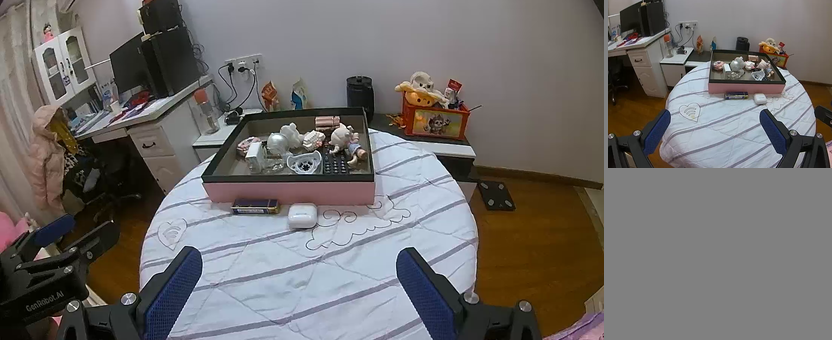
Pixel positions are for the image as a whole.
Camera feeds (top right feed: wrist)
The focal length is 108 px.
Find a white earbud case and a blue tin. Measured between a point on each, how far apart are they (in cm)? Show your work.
White earbud case: pixel (759, 98), depth ≈ 32.7 cm
Blue tin: pixel (736, 95), depth ≈ 34.4 cm
Difference across the image ≈ 7.7 cm
Depth difference = 34.4 − 32.7 = 1.7 cm
Straight-line distance = √(difference across the image² + depth difference²) = √(7.7² + 1.7²) = 7.9 cm
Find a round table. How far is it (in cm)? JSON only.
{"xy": [725, 138], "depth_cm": 24.0}
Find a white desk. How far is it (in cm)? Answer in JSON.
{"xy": [643, 46], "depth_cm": 80.0}
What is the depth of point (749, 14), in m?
1.02
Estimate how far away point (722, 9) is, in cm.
103.1
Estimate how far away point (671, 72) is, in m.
1.16
